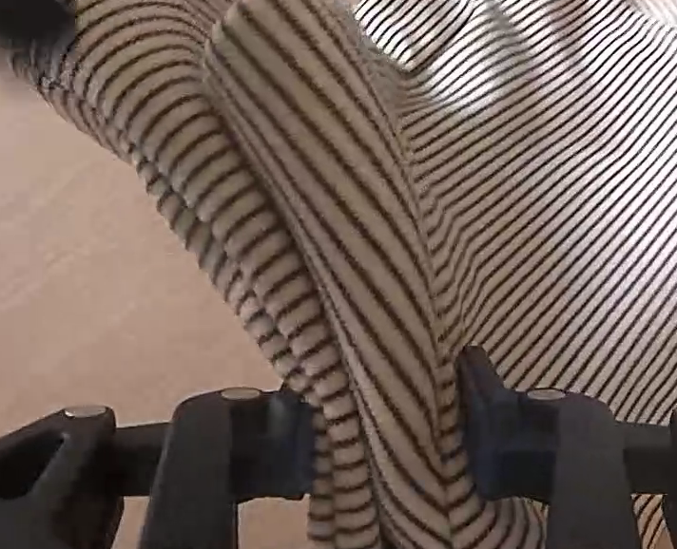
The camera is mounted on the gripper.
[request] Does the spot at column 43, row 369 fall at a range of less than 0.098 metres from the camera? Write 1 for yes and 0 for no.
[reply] 0
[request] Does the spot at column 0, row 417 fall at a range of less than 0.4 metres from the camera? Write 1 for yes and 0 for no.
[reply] 1
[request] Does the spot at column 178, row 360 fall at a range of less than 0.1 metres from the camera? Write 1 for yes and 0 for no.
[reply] 0
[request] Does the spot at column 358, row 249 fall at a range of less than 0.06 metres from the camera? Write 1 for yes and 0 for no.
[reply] 0
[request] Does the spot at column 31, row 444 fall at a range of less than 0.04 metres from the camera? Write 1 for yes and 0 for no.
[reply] 0
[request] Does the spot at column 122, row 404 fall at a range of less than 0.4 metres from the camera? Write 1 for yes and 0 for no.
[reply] 1
